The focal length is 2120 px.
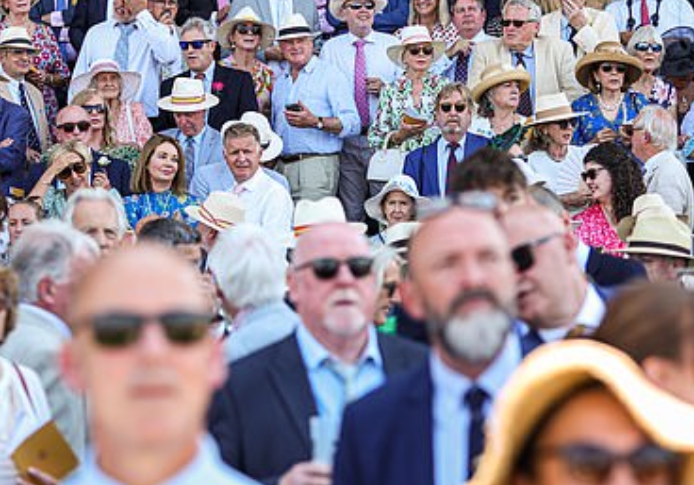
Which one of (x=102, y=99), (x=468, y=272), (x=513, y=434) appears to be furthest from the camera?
(x=102, y=99)

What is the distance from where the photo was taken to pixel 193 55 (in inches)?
580

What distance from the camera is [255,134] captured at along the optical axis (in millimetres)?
13204

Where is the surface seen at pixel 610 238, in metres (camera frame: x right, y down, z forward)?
(1.46, -0.02, 11.73)

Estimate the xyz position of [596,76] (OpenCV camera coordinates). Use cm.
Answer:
(170, -113, 1442)

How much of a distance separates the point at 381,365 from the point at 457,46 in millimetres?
8992

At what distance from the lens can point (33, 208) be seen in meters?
12.0

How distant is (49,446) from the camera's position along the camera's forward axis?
20.7 feet

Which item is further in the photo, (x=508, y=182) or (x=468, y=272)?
(x=508, y=182)

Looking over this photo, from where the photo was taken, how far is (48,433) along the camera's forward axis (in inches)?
249

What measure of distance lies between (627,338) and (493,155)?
2.60m

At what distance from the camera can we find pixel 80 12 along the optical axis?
621 inches

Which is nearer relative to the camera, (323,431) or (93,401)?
(93,401)

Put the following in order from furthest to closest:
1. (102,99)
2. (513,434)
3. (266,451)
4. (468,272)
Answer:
(102,99), (266,451), (468,272), (513,434)

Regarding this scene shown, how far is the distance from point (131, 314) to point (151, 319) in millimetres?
35

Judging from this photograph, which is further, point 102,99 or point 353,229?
point 102,99

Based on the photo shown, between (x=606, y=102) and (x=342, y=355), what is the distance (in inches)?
336

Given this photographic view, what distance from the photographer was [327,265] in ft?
20.0

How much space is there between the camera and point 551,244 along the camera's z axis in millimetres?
6144

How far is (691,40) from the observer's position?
15.7m

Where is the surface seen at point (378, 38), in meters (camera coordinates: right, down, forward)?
(0.22, -1.43, 14.95)

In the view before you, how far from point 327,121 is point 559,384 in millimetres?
11049

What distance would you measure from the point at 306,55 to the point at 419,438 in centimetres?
1028
